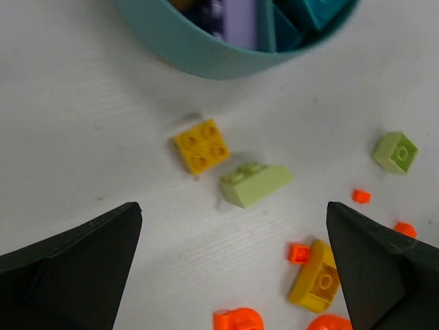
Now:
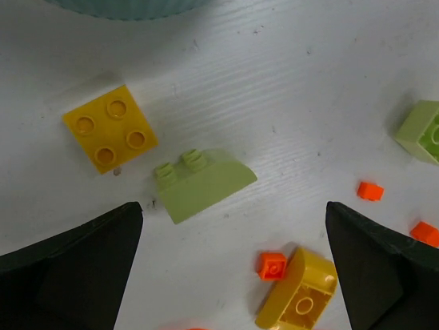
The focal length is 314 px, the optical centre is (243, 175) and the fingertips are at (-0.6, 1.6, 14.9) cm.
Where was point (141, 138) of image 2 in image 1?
[222, 151]
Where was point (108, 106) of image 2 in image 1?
[204, 130]
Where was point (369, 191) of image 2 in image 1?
[360, 196]
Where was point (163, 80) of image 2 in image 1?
[229, 117]
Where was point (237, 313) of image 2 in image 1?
[274, 293]
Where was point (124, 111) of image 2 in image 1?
[212, 134]
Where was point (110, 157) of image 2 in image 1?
[203, 163]
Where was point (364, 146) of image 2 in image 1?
[354, 163]
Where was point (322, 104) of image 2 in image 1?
[325, 134]
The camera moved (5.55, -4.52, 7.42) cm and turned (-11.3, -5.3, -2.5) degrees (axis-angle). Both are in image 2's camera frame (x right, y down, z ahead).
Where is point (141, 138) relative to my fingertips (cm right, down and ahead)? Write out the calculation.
Same point in image 1: (222, 151)
Lens distortion: small
Corrected for the turn = (222, 151) rotated by (11.3, 5.3, 2.5) degrees = (253, 87)
Shift in x = 253 - 141 = 112 px
Pixels from centre = 253 - 243 = 10 px
Depth = (focal length × move right - pixels from centre × move ahead) / shift = (314 × 5.55 - 10 × 7.42) / 112 = (1742.7 - 74.2) / 112 = 1668.5 / 112 = 14.9 cm
Right of the camera = (x - centre x) × depth / focal length = (141 - 243) × 14.9 / 314 = -4.8 cm
Down from the camera = (y - centre y) × depth / focal length = (138 - 175) × 14.9 / 314 = -1.8 cm
From the fingertips = (right, down, depth) - fingertips = (-4.8, -1.8, 14.9) - (-0.6, 1.6, 14.9) = (-4.2, -3.4, 0.0) cm
Between the fingers? no
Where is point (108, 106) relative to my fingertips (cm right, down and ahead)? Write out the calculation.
Same point in image 1: (204, 130)
Lens distortion: small
Corrected for the turn = (204, 130) rotated by (11.3, 5.3, 2.5) degrees = (236, 64)
Shift in x = 236 - 108 = 128 px
Pixels from centre = 236 - 243 = -7 px
Depth = (focal length × move right - pixels from centre × move ahead) / shift = (314 × 5.55 - (-7) × 7.42) / 128 = (1742.7 - (-51.94)) / 128 = 1794.64 / 128 = 14.0 cm
Right of the camera = (x - centre x) × depth / focal length = (108 - 243) × 14.0 / 314 = -6.0 cm
Down from the camera = (y - centre y) × depth / focal length = (106 - 175) × 14.0 / 314 = -3.1 cm
From the fingertips = (right, down, depth) - fingertips = (-6.0, -3.1, 14.0) - (-0.6, 1.6, 14.9) = (-5.4, -4.7, -0.9) cm
Between the fingers? no
